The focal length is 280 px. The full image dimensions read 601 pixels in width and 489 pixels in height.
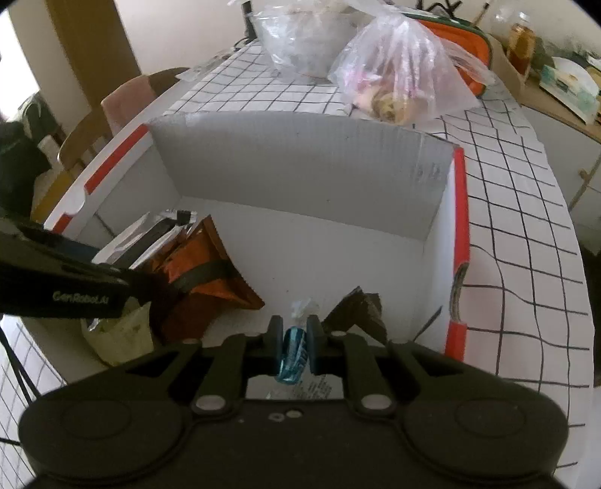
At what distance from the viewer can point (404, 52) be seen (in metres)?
0.267

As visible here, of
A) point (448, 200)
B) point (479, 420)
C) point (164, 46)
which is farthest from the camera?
point (164, 46)

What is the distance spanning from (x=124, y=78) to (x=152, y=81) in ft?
5.603

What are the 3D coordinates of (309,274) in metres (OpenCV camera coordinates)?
(0.008, 0.024, 0.226)

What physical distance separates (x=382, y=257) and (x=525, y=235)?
166 millimetres

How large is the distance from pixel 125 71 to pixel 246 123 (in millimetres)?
2362

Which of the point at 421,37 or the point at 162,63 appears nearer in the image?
the point at 421,37

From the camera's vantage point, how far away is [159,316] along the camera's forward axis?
0.174 m

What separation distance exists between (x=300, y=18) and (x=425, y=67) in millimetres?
234

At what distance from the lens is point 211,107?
1.407ft

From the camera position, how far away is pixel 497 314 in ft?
0.594

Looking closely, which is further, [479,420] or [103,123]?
[103,123]

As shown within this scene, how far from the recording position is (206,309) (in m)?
0.189

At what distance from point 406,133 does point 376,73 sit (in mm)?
215

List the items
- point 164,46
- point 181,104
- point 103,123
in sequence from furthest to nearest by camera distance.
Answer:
point 164,46 → point 103,123 → point 181,104

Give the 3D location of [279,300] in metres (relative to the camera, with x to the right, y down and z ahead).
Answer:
(-0.016, 0.044, 0.215)

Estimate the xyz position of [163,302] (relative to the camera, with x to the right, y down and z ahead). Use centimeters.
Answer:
(-9.4, 3.9, 17.4)

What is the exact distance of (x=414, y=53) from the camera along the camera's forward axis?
25.9 cm

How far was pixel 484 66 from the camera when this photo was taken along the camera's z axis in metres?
0.267

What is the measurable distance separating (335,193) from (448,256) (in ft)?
0.384

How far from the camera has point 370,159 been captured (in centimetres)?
18.8

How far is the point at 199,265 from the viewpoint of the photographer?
0.187 meters

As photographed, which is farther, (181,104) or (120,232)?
(181,104)
